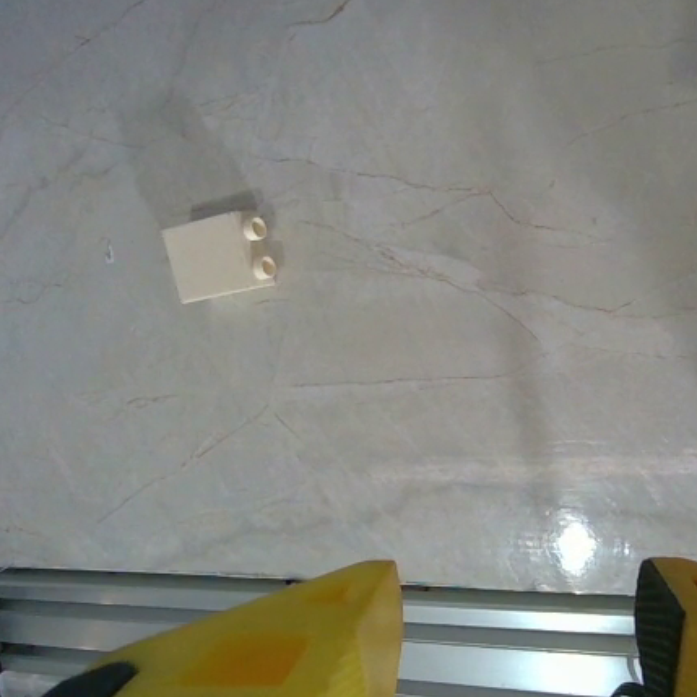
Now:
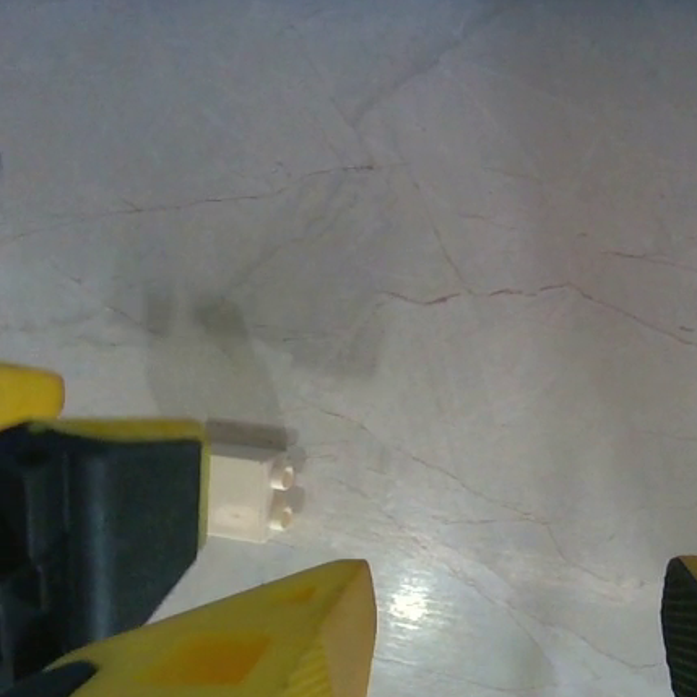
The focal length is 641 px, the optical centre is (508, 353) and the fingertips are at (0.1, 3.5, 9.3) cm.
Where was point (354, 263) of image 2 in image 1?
[260, 8]
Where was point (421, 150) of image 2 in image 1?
out of view
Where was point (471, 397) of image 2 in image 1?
[390, 93]
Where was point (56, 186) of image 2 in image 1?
[24, 46]
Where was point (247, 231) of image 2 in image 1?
[171, 19]
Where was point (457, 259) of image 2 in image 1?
out of view
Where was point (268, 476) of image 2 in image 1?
[240, 226]
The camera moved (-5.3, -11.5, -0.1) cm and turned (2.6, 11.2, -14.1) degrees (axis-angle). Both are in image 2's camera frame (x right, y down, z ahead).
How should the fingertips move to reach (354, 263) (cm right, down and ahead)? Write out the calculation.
Same point in image 1: (260, 8)
Lens distortion: small
With the camera's turn undone = (260, 8) rotated by (-2.6, -11.2, 14.1) degrees = (211, -51)
Shift in y = -51 - 263 = -314 px
Pixels from centre = -51 - 353 = -404 px
Depth = (focal length × move down - pixels from centre × move ahead) / shift = (641 × (-11.5) - (-404) × (-0.1)) / (-314) = (-7371.5 - 40.4) / (-314) = -7411.9 / (-314) = 23.6 cm
Right of the camera = (x - centre x) × depth / focal length = (354 - 508) × 23.6 / 641 = -5.7 cm
Down from the camera = (y - centre y) × depth / focal length = (263 - 353) × 23.6 / 641 = -3.3 cm
Offset = (right, down, depth) - fingertips = (-5.7, -3.3, 23.6) - (0.1, 3.5, 9.3) = (-5.8, -6.8, 14.3) cm
Between the fingers? no
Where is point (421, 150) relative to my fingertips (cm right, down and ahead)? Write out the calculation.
Same point in image 1: out of view, so can't triangulate
Depth by eye ≈ 22.5 cm
Right of the camera = (x - centre x) × depth / focal length = (421 - 508) × 22.5 / 641 = -3.1 cm
Down from the camera = (y - centre y) × depth / focal length = (150 - 353) × 22.5 / 641 = -7.1 cm
Offset = (right, down, depth) - fingertips = (-3.1, -7.1, 22.5) - (0.1, 3.5, 9.3) = (-3.2, -10.6, 13.2) cm
Between the fingers? no
